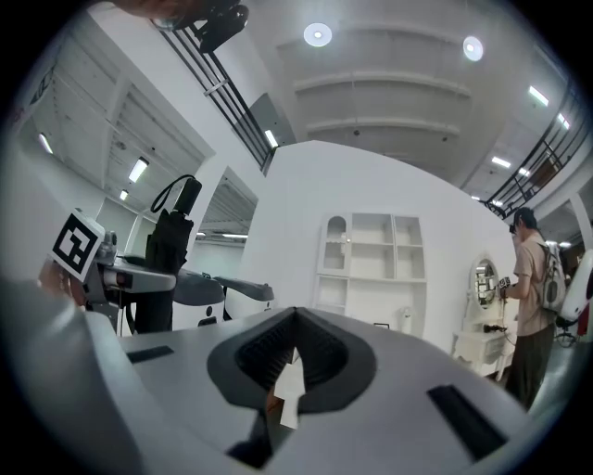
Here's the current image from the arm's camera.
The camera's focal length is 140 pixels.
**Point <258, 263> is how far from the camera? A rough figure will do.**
1.7 metres.

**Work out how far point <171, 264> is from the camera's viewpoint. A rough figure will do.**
0.2 metres.

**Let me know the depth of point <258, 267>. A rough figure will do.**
1.7 metres.

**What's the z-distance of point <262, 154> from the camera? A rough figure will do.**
2.4 metres.

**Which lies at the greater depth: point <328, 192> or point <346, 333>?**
Point <328, 192>.

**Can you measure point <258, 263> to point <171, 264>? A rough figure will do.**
1.6 metres.

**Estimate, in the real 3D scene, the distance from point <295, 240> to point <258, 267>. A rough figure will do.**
0.6 metres.

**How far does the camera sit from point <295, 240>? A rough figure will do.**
1.7 metres.

